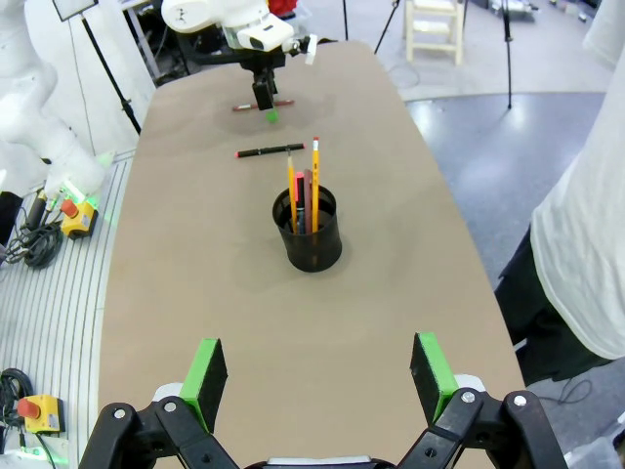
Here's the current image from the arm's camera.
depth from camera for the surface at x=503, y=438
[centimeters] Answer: 9.2 cm
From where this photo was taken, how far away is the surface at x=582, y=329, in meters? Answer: 0.462 m
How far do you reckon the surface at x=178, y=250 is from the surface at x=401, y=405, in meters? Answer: 0.416 m
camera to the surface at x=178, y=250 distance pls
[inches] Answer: 22.0 in
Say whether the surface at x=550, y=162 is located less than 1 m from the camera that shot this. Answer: no
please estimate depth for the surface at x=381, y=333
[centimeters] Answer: 44.4 cm
